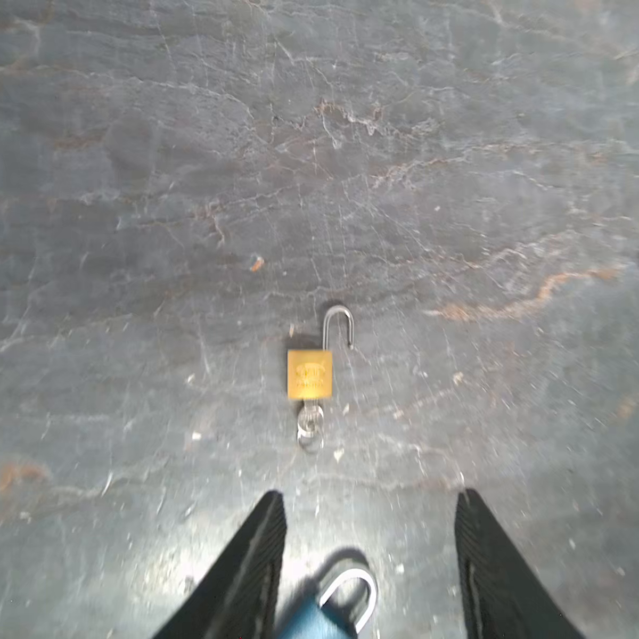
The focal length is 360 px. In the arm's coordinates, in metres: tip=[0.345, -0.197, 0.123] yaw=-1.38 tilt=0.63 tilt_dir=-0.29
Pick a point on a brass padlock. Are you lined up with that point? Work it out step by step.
Brass padlock: pixel (309, 365)
Where the gripper would land if it went straight down: (298, 423)
Error right in the picture ~ 0.004 m
Error up in the picture ~ 0.031 m
Picture right, in the arm's axes = (cos(yaw), sin(yaw)) = (cos(-1.38), sin(-1.38)) = (0.190, -0.982)
Picture up, in the arm's axes = (-sin(yaw), cos(yaw)) = (0.982, 0.190)
Move = error right * picture right + error up * picture up = 0.004 * (0.190, -0.982) + 0.031 * (0.982, 0.190) = (0.031, 0.002) m
Target = tip + move = (0.345, -0.197) + (0.031, 0.002) = (0.376, -0.195) m
Distance to move = sqrt(0.031**2 + 0.002**2) = 0.031 m
Lined up (within 0.02 m)? 0.031 >= 0.02, so no
